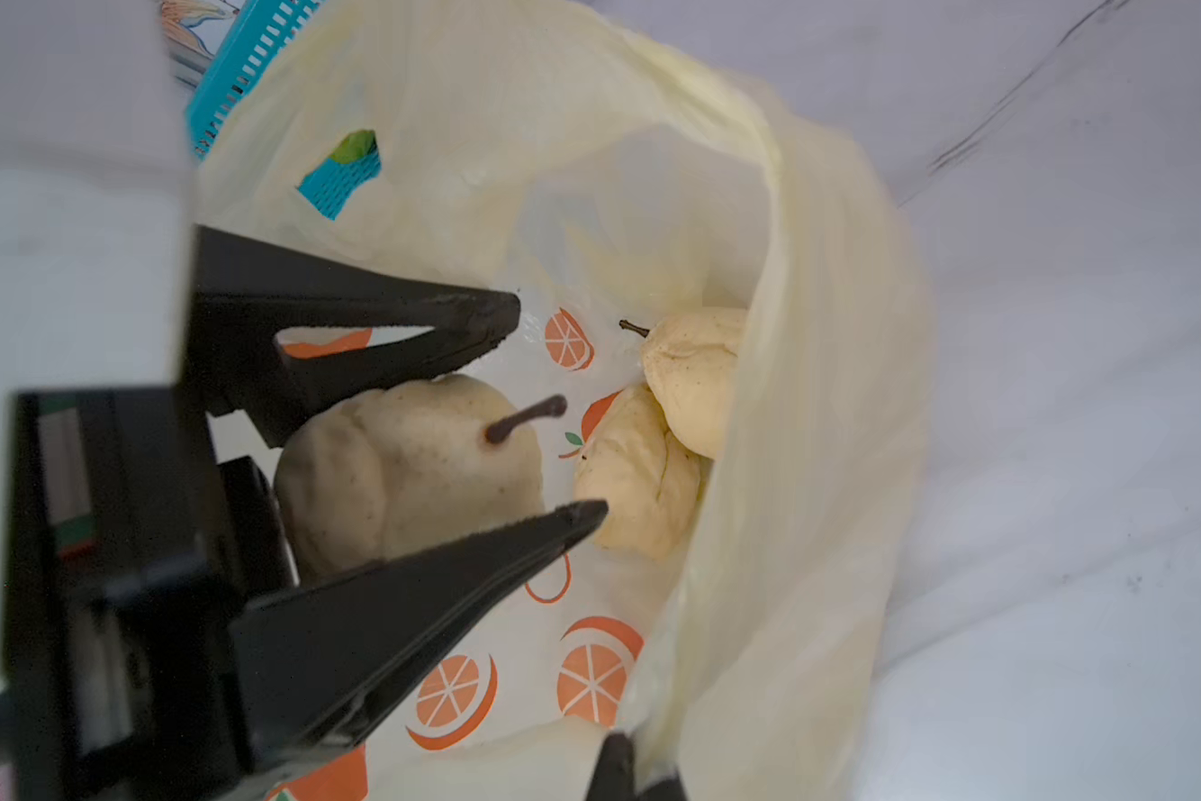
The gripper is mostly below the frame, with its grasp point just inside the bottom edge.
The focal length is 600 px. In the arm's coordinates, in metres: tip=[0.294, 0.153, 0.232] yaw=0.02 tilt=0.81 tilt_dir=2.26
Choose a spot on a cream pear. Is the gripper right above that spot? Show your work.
Cream pear: pixel (404, 462)
Going straight down, the gripper lands at: (899, 609)
Offset right in the picture ≈ -0.072 m
Offset up in the picture ≈ 0.049 m
Picture right, in the arm's axes = (cos(yaw), sin(yaw)) = (cos(0.02), sin(0.02)) = (1.000, 0.020)
Picture up, in the arm's axes = (-sin(yaw), cos(yaw)) = (-0.020, 1.000)
Move = offset right · picture right + offset up · picture up = -0.072 · (1.000, 0.020) + 0.049 · (-0.020, 1.000) = (-0.073, 0.048) m
New position = tip + move = (0.294, 0.153) + (-0.073, 0.048) = (0.221, 0.201) m
Length of the move = √((-0.073)² + 0.048²) = 0.087 m
Lined up (within 0.02 m)? 0.087 ≥ 0.02, so no
